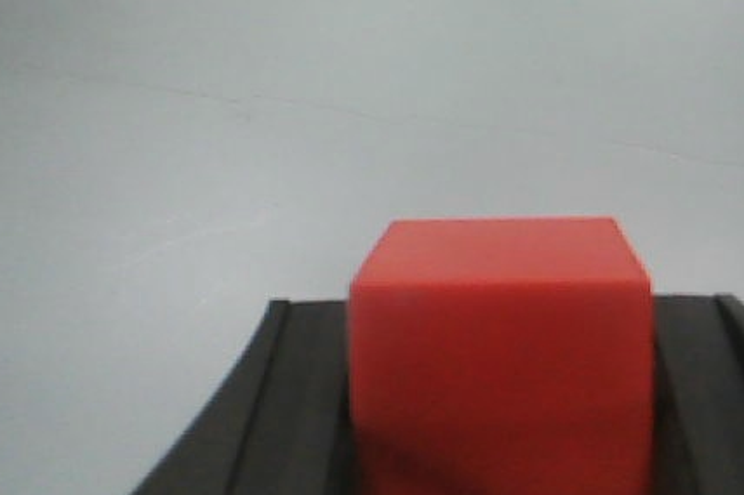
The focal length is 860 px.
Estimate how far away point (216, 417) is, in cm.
8.4
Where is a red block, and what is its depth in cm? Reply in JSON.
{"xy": [501, 393], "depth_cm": 8.8}
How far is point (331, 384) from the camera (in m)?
0.090
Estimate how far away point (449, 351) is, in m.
0.086
